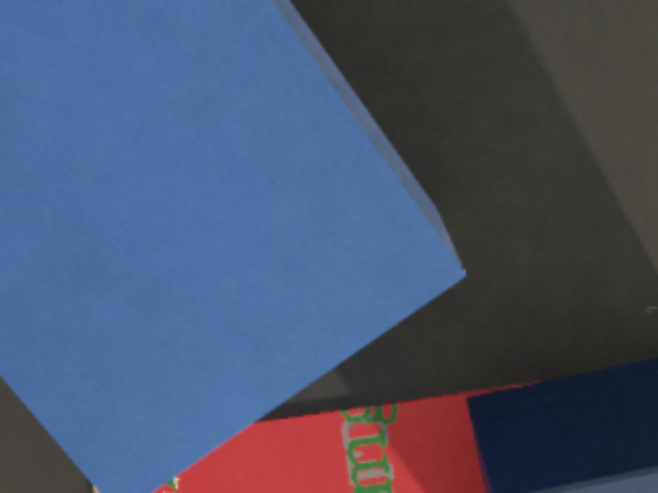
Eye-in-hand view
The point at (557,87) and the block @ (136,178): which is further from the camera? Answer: point at (557,87)
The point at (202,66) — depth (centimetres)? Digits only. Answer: 13.2
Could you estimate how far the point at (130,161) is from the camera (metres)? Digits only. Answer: 0.135
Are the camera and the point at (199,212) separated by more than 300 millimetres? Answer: Nope.
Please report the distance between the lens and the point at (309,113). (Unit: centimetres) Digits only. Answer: 13.3
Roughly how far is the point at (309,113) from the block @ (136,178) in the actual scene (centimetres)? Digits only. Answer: 2.5
